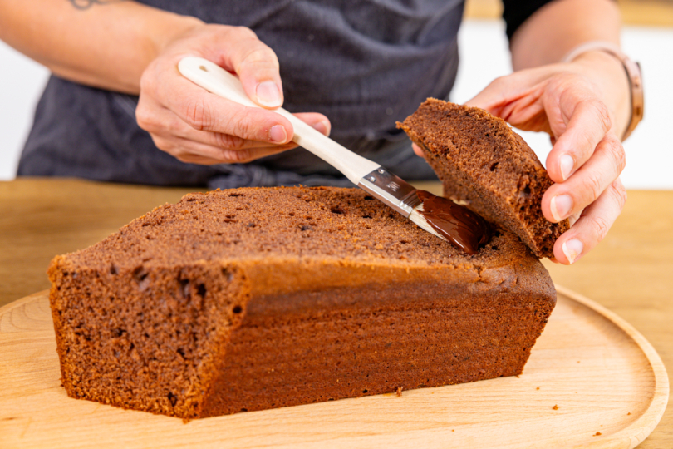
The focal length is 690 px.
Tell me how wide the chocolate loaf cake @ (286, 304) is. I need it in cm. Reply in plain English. Close to 10.0 cm.
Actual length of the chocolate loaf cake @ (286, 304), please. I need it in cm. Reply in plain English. Probably 23.1 cm.
